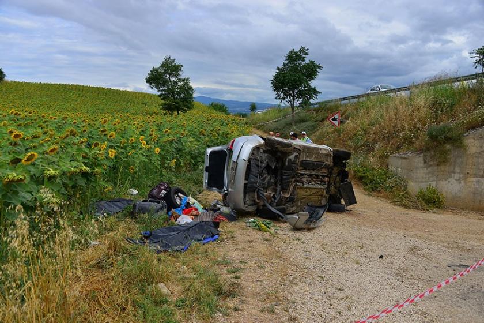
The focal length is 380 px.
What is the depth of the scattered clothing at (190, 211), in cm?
720.3
